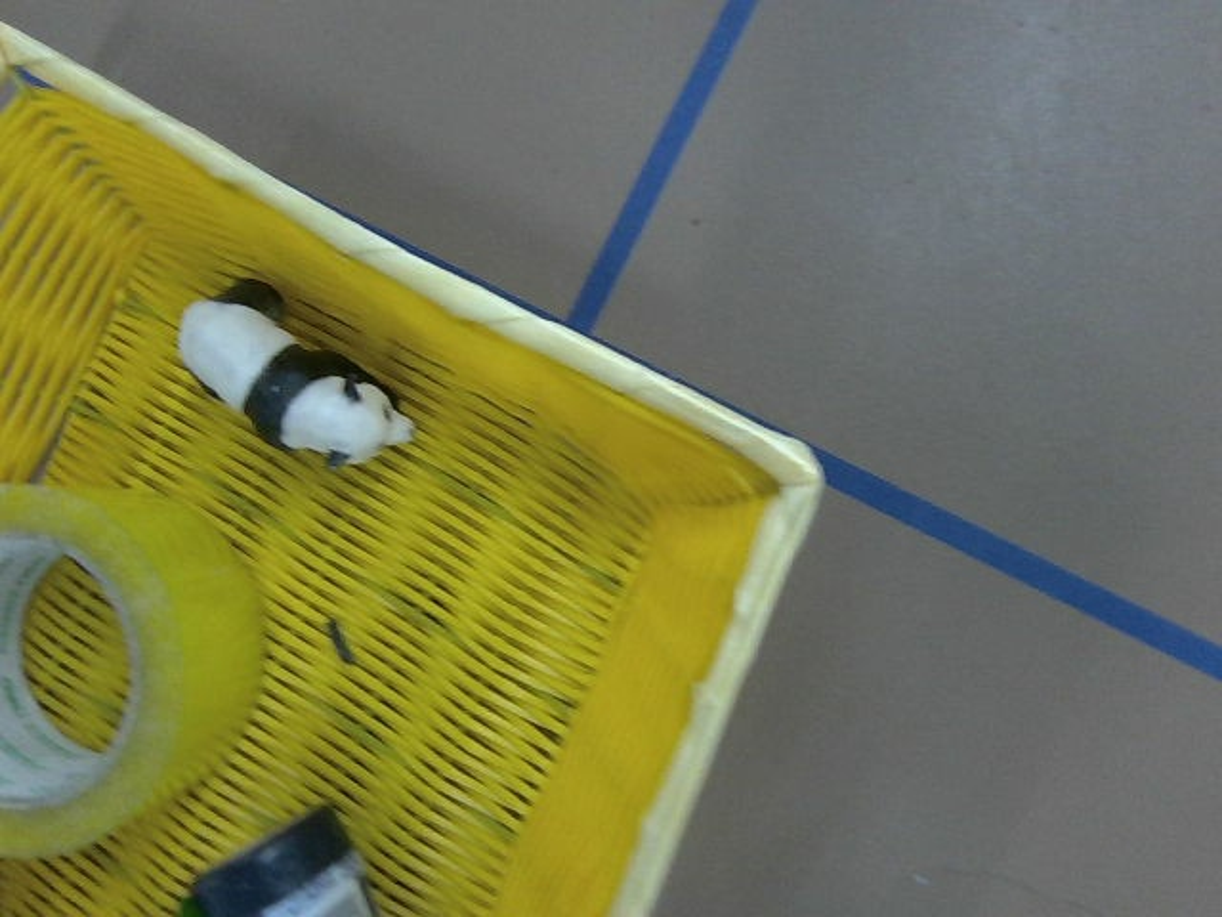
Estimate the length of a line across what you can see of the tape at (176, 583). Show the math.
Physical span ≈ 10.2 cm
Edges: (130, 493), (130, 818)
Span in the image = 818 - 493 = 325 px
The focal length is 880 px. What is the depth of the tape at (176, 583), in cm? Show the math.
Depth = focal length × physical span / span in the image = 880 × 10.2 / 325 = 27.6 cm
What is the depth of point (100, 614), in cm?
32.2
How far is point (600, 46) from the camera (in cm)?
31.7
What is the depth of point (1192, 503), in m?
0.28
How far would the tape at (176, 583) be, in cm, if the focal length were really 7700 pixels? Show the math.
Depth = focal length × physical span / span in the image = 7700 × 10.2 / 325 = 241.7 cm
